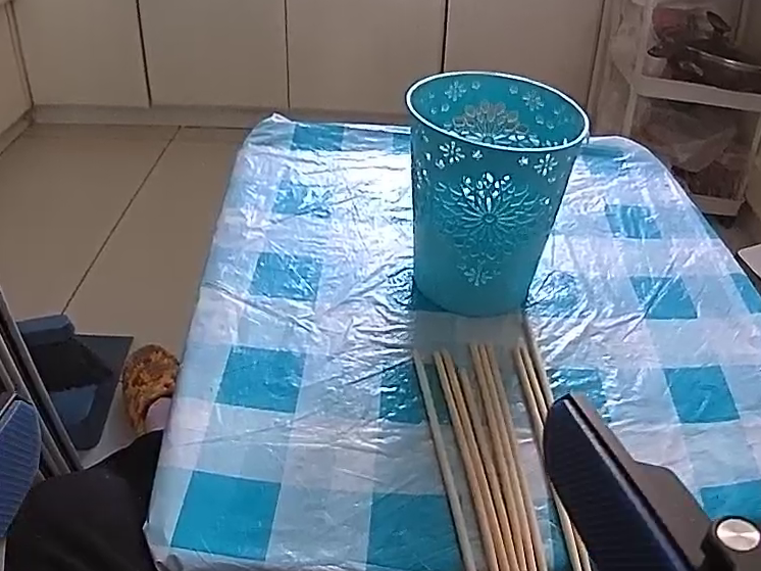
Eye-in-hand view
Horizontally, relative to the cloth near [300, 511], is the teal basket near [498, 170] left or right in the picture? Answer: right
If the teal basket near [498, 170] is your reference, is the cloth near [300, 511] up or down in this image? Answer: down
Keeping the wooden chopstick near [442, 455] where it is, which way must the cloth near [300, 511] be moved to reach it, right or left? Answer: right
